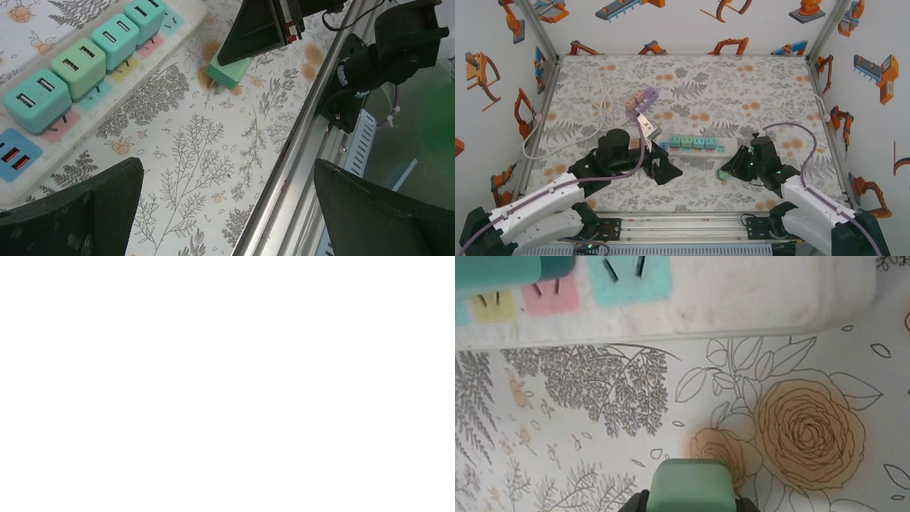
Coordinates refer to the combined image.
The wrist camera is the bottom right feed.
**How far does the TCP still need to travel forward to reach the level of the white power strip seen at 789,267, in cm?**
1.1

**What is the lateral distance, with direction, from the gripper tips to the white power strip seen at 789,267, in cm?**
2.1 right

